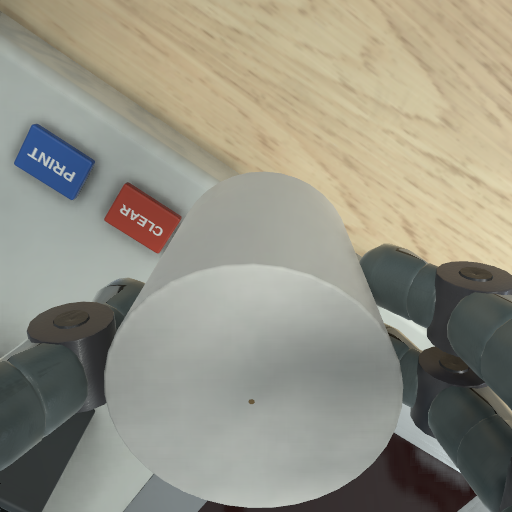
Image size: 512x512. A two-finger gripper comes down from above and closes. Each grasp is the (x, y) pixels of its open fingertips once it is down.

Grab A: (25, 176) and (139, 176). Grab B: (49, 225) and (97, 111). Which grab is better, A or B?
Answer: B

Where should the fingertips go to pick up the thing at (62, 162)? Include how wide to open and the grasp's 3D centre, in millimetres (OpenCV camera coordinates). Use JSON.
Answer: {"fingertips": [[38, 198], [76, 123]], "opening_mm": 49, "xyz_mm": [-108, -51, 254]}

